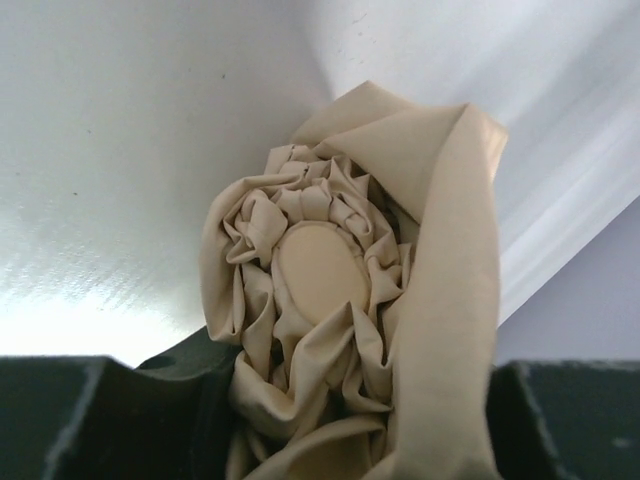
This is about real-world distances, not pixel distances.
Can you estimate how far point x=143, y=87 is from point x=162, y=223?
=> 4.2 centimetres
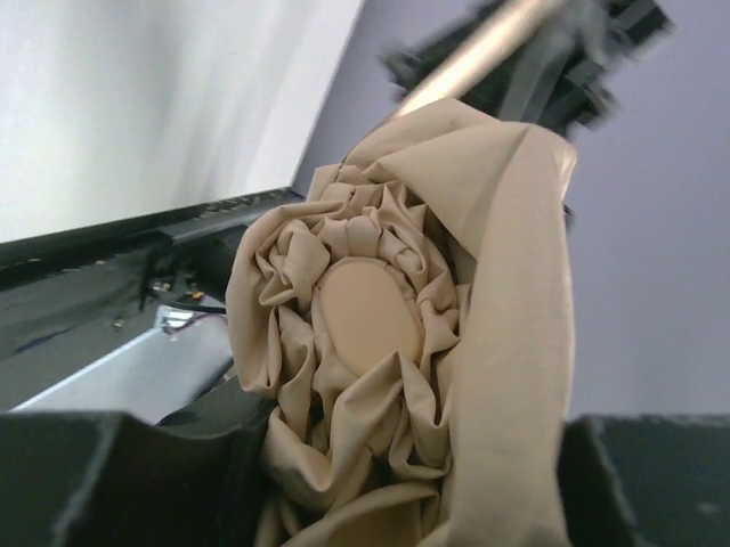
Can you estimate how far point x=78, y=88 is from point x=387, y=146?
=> 26.8 centimetres
